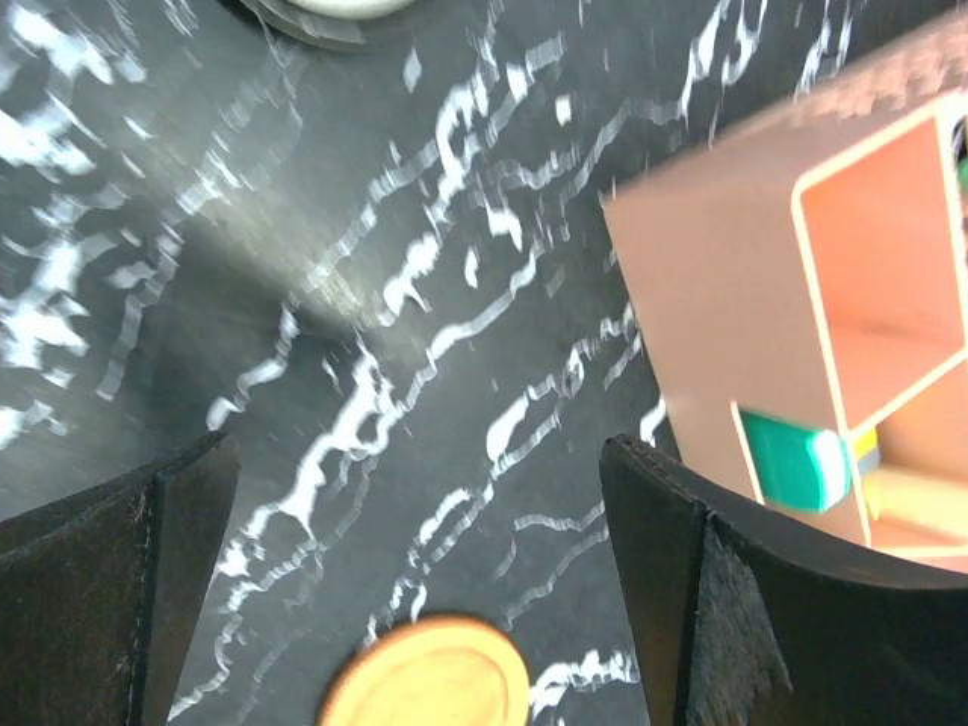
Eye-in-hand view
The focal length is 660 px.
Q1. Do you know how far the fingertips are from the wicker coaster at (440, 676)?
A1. 15.3 centimetres.

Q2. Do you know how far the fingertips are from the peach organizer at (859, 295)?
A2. 19.3 centimetres.

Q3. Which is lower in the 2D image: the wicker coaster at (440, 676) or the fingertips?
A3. The wicker coaster at (440, 676).

